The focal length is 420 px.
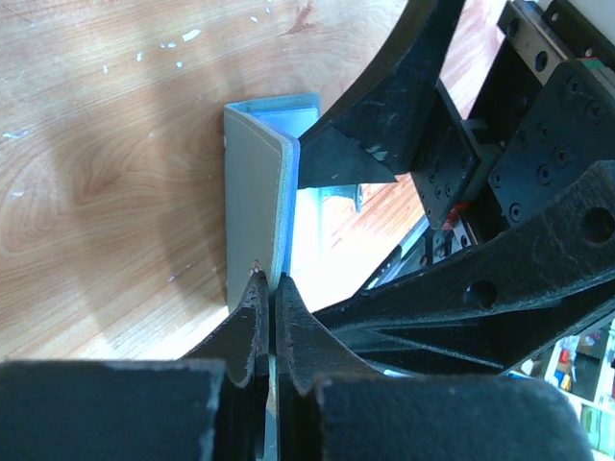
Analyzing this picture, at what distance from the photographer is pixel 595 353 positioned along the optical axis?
4192 mm

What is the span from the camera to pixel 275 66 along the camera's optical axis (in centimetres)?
20.9

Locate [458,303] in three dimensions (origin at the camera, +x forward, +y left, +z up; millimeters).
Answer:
(120, -42, -20)

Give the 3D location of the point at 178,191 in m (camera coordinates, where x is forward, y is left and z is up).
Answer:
(0.177, 0.056, 0.017)

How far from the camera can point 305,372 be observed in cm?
7.1

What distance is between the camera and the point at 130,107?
0.497 ft

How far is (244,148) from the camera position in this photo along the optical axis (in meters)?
0.162

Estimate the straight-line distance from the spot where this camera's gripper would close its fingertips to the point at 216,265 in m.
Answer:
0.067

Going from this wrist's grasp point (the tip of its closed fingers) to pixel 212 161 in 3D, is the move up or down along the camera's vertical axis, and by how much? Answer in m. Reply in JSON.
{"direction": "up", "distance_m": 0.051}

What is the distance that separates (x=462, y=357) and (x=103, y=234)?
13.8cm

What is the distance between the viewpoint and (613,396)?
3.983m

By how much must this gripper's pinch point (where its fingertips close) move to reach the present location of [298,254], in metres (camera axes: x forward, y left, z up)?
(0.113, -0.006, 0.004)

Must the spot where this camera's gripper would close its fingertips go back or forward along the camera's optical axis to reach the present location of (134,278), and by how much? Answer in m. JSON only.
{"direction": "forward", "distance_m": 0.020}

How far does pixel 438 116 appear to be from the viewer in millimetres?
183

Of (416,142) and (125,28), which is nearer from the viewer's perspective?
(125,28)

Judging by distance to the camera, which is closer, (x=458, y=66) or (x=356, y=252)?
(x=356, y=252)

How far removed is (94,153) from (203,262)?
0.243 feet

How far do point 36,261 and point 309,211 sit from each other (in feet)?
0.520

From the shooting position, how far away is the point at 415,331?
144mm

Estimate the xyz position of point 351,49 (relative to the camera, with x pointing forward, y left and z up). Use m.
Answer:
(0.258, -0.026, 0.112)

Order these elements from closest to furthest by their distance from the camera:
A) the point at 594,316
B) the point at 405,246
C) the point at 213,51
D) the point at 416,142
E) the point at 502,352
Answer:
the point at 594,316, the point at 502,352, the point at 213,51, the point at 416,142, the point at 405,246

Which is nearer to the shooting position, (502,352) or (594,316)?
(594,316)

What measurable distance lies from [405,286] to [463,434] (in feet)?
0.333

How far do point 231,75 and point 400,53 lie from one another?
0.074 m

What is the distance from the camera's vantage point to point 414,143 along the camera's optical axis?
20.1 cm

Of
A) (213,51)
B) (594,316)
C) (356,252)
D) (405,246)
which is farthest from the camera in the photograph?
(405,246)

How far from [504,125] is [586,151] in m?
0.055
